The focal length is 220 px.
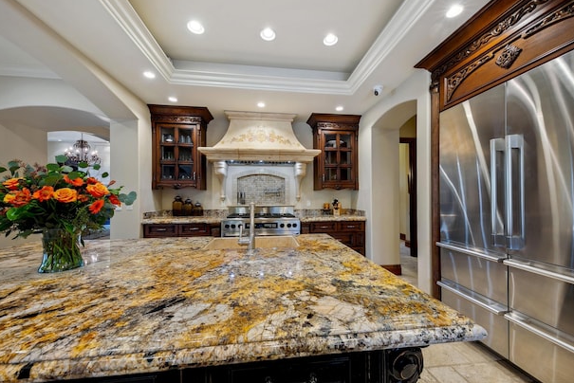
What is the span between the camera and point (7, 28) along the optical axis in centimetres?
172

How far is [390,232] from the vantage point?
12.1 feet

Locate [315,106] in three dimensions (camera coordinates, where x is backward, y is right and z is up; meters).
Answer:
(-3.55, 0.44, 1.34)

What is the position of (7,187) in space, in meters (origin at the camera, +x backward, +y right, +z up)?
(-1.00, -1.27, 0.02)

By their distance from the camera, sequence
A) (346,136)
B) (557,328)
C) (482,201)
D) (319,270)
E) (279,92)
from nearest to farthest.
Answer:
(319,270), (557,328), (482,201), (279,92), (346,136)

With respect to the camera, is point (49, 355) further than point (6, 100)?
No

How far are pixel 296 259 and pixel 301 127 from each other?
3436 mm

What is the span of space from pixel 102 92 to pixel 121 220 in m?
1.66

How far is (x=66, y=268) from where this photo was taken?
111 centimetres

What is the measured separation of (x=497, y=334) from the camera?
67.1 inches

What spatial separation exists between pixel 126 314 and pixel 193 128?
3.43 metres

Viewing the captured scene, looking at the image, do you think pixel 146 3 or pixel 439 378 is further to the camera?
pixel 146 3

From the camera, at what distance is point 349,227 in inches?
145

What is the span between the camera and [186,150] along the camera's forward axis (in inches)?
146

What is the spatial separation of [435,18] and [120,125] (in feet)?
12.6

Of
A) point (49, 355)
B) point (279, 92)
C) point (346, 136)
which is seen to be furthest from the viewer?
point (346, 136)

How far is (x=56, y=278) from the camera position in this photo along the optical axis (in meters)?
1.01

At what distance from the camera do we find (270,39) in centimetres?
245

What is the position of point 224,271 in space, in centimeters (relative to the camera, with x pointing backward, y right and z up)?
(-109, -31, -39)

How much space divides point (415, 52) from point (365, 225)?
2454 mm

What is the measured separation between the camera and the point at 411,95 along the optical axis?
2.68 m

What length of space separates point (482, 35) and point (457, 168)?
1.07 m

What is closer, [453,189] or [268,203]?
[453,189]
